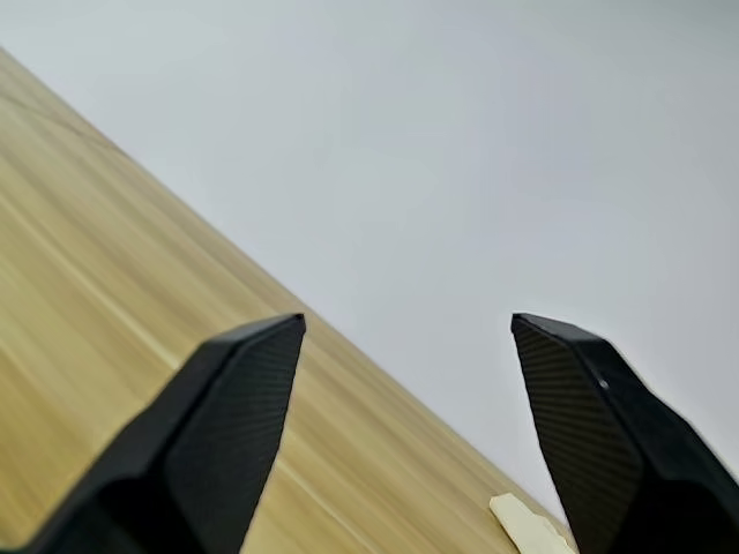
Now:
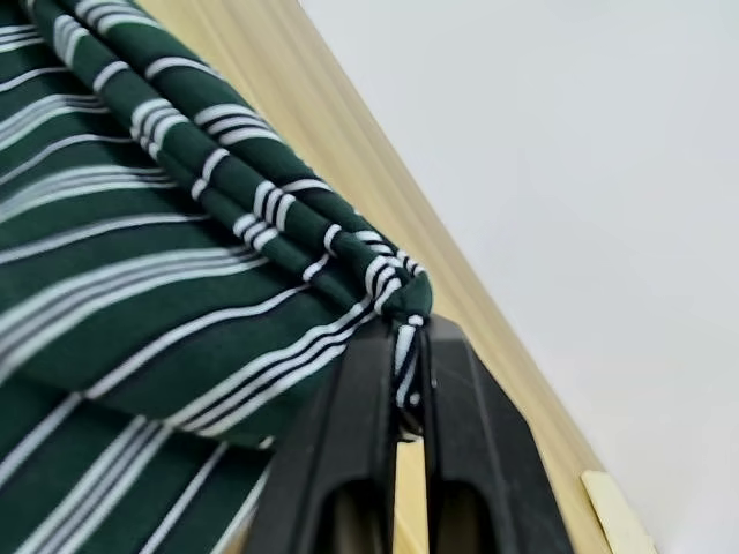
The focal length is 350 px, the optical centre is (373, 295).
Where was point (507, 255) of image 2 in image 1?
[355, 322]
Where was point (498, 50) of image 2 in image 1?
[296, 174]
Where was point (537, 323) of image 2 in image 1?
[397, 371]
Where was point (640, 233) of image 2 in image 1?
[438, 280]
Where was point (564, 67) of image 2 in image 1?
[346, 178]
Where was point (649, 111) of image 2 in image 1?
[412, 196]
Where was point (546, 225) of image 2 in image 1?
[374, 291]
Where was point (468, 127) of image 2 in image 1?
[291, 232]
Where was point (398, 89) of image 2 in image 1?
[227, 214]
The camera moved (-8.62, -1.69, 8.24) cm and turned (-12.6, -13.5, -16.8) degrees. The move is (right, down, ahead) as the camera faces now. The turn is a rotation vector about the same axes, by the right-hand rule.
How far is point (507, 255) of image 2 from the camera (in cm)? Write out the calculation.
Match in image 1: (355, 322)
Lens distortion: small
Corrected for the turn = (355, 322) rotated by (12.6, 13.5, 16.8) degrees = (442, 251)
Parallax in x = 442 - 507 = -65 px
Pixels from centre = 442 - 373 = 69 px
Depth = (focal length * move right - pixels from centre * move ahead) / parallax = (350 * (-8.62) - 69 * 8.24) / (-65) = (-3017 - 568.56) / (-65) = -3585.56 / (-65) = 55.2 cm
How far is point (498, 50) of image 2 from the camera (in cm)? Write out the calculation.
Match in image 1: (296, 174)
Lens distortion: small
Corrected for the turn = (296, 174) rotated by (12.6, 13.5, 16.8) degrees = (429, 75)
Parallax in x = 429 - 498 = -69 px
Pixels from centre = 429 - 373 = 56 px
Depth = (focal length * move right - pixels from centre * move ahead) / parallax = (350 * (-8.62) - 56 * 8.24) / (-69) = (-3017 - 461.44) / (-69) = -3478.44 / (-69) = 50.4 cm
